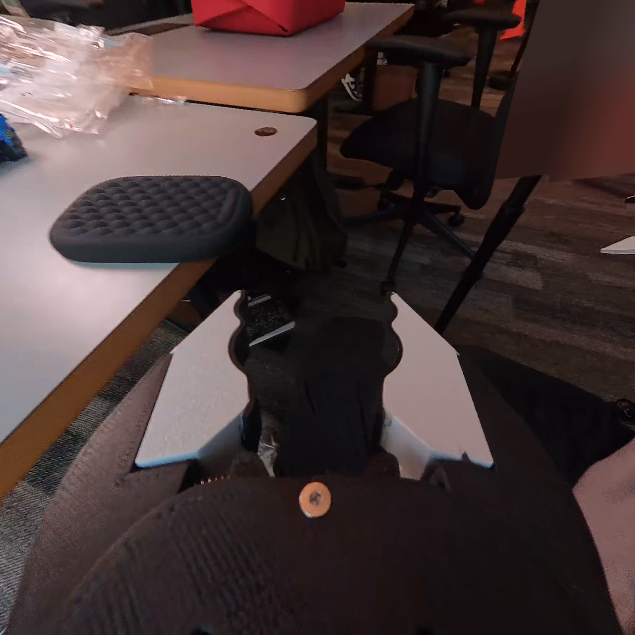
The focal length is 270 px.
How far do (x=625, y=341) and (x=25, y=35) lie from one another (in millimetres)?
1777

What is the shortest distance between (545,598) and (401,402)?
0.131 ft

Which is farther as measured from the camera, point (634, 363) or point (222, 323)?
point (634, 363)

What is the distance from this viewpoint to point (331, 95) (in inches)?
104.31

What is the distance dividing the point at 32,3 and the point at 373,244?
130.1 centimetres

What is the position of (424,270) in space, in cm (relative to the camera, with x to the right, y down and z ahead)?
(48.5, -21.3, 120.3)

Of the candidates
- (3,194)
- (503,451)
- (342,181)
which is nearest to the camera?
(503,451)

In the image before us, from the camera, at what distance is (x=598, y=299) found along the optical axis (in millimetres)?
1092

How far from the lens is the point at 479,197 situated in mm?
782

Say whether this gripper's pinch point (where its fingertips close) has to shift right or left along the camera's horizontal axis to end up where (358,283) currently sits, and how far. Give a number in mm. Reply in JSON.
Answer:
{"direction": "right", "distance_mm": 178}

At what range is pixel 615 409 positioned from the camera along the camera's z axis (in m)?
0.29

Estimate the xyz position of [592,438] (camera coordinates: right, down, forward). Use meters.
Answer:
(0.278, 0.123, 0.270)

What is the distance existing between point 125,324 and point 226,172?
23.4 cm

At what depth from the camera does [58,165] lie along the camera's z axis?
14.11 inches

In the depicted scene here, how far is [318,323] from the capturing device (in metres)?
1.04

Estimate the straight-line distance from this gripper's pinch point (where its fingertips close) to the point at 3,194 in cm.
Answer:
42.9

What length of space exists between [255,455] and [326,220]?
2.401 feet

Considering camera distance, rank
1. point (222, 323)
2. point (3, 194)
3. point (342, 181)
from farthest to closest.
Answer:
point (342, 181)
point (3, 194)
point (222, 323)

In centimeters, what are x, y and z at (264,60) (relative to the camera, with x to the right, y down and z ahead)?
(-11.1, -53.3, 55.1)

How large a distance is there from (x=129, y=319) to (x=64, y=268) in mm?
98

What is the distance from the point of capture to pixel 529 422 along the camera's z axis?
0.930ft

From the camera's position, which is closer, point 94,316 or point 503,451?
point 503,451

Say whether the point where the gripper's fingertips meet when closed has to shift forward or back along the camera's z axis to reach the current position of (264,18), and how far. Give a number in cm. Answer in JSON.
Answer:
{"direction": "forward", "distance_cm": 50.6}

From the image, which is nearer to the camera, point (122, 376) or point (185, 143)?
point (185, 143)

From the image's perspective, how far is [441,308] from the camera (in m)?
1.08

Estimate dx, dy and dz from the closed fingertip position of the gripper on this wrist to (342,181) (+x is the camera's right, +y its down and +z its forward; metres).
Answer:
(0.150, -0.817, 1.470)

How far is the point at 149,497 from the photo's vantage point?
5.4cm
